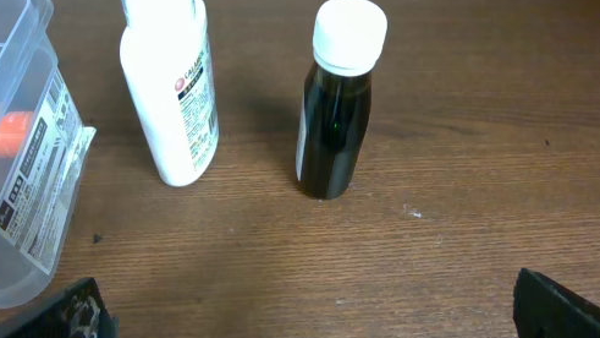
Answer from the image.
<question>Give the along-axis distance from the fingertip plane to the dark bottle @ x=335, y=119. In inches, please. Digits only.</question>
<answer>4.2</answer>
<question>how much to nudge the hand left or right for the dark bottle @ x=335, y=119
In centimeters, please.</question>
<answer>right by 2.0</answer>
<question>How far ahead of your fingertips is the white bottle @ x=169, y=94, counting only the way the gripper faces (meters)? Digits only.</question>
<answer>0.102</answer>
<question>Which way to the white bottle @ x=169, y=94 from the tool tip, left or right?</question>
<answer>left</answer>
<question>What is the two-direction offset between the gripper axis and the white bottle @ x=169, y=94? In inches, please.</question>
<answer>left by 2.2, up by 0.8</answer>
